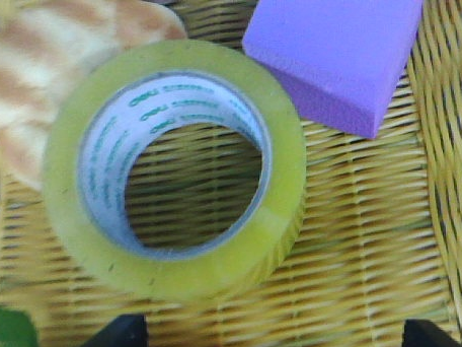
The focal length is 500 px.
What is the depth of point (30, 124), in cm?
23.3
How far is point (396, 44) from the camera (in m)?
0.196
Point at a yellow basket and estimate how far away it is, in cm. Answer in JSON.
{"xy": [457, 220], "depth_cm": 22.5}
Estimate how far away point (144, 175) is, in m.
0.257
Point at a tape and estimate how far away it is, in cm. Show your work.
Pixel: (167, 85)
Edge pixels: (45, 170), (305, 170)
Apparent size = 305 − 45 = 260 px
Physical size ≈ 11.0 cm
Depth = focal length × physical size / apparent size = 500 × 11.0 / 260 = 21.2 cm
